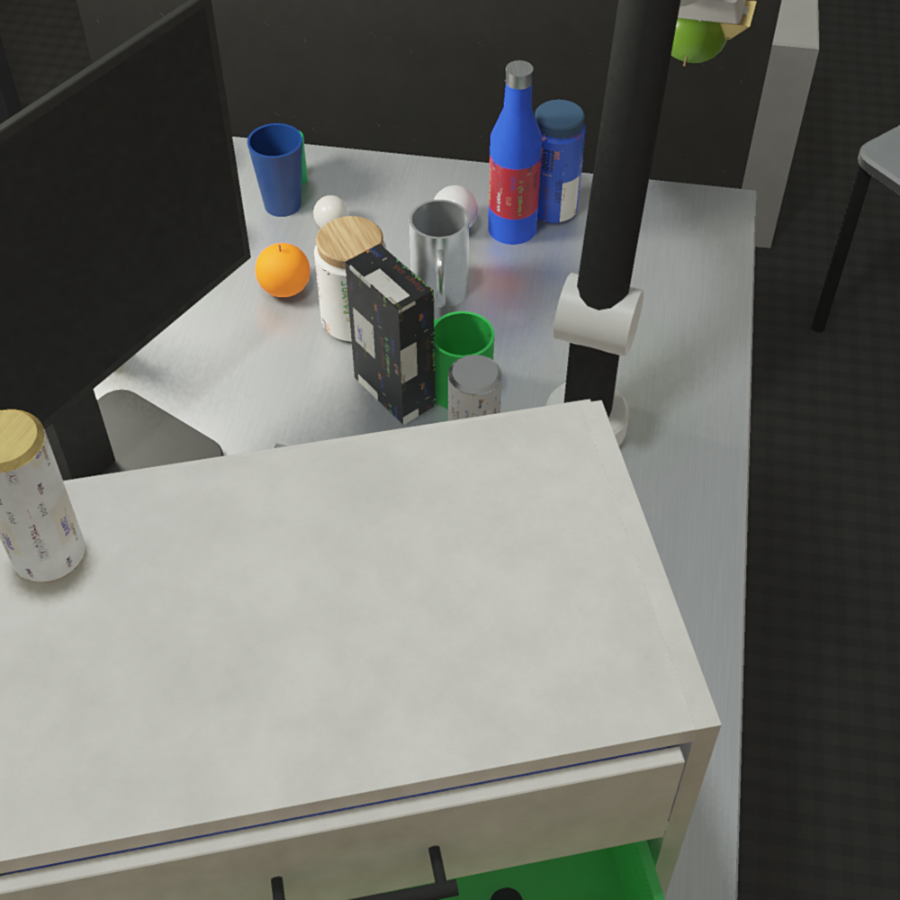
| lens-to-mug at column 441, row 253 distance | 1.48m |
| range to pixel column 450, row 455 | 1.03m |
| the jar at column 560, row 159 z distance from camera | 1.57m |
